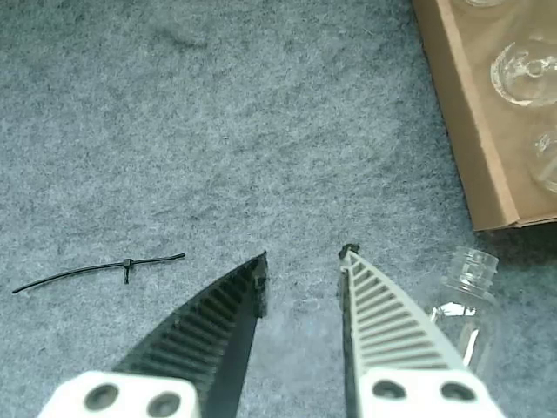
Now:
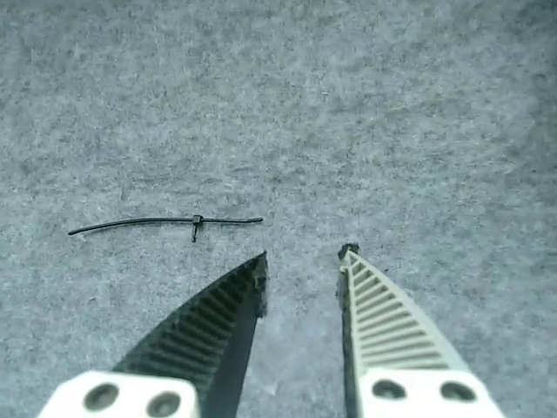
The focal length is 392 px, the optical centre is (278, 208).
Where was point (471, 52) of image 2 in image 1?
[341, 89]
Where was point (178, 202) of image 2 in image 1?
[110, 249]
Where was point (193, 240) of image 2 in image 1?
[126, 282]
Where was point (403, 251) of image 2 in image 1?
[307, 265]
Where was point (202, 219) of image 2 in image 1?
[132, 262]
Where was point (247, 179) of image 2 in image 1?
[168, 221]
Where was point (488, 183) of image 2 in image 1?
[369, 197]
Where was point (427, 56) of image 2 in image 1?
[306, 96]
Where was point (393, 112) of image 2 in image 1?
[284, 147]
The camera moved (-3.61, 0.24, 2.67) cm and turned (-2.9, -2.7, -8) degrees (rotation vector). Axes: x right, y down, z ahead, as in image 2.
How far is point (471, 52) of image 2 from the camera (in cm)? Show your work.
In image 1: (341, 89)
Lens distortion: small
Without the rotation = (341, 89) rotated by (2.9, 2.7, 8) degrees = (379, 77)
Disparity in x = 379 - 471 = -92 px
Pixels from centre = 379 - 278 = 101 px
Depth = (focal length · move right - pixels from centre · move ahead) / disparity = (392 · (-3.61) - 101 · 2.67) / (-92) = (-1415.12 - 269.67) / (-92) = -1684.79 / (-92) = 18.3 cm
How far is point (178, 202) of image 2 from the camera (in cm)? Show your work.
In image 1: (110, 249)
Lens distortion: small
Without the rotation = (110, 249) rotated by (2.9, 2.7, 8) degrees = (129, 207)
Disparity in x = 129 - 178 = -49 px
Pixels from centre = 129 - 278 = -149 px
Depth = (focal length · move right - pixels from centre · move ahead) / disparity = (392 · (-3.61) - (-149) · 2.67) / (-49) = (-1415.12 - (-397.83)) / (-49) = -1017.29 / (-49) = 20.8 cm
